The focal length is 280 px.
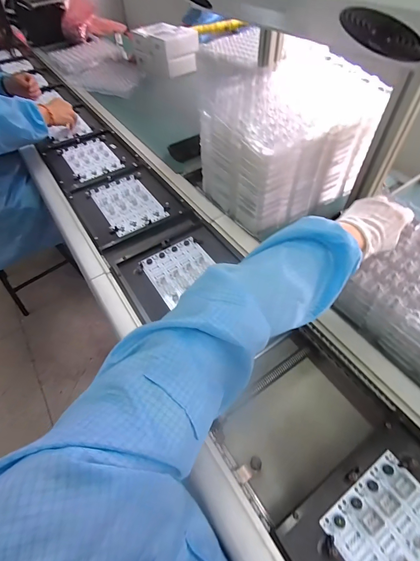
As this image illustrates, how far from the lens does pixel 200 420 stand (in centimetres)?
23.5

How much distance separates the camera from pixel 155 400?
215 mm

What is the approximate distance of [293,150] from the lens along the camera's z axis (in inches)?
20.30

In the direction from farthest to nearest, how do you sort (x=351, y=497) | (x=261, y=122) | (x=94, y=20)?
(x=94, y=20), (x=261, y=122), (x=351, y=497)

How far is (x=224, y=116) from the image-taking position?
1.748ft

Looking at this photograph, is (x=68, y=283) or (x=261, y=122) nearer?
(x=261, y=122)

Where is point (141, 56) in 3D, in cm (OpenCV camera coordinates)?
(-31.2, -101.1, 128.6)

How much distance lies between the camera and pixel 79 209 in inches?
27.70

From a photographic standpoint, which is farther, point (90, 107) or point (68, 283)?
point (68, 283)

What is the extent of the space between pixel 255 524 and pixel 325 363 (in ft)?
0.945

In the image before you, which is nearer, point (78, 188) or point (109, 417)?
point (109, 417)

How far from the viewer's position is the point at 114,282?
1.847 ft

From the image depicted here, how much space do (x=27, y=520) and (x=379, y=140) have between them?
0.674 metres

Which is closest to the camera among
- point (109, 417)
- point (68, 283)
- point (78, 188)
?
point (109, 417)

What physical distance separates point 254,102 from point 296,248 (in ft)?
1.212

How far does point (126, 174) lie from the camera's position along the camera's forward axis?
2.586 ft

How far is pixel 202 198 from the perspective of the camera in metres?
0.706

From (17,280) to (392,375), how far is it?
1.464 metres

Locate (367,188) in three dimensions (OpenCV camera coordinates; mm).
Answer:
(329, -191, 594)

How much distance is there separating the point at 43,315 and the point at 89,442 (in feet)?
4.890

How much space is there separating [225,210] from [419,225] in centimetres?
37.5

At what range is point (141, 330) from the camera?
27.1 centimetres

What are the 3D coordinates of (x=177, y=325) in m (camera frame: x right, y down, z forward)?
(-0.029, 0.040, 0.258)
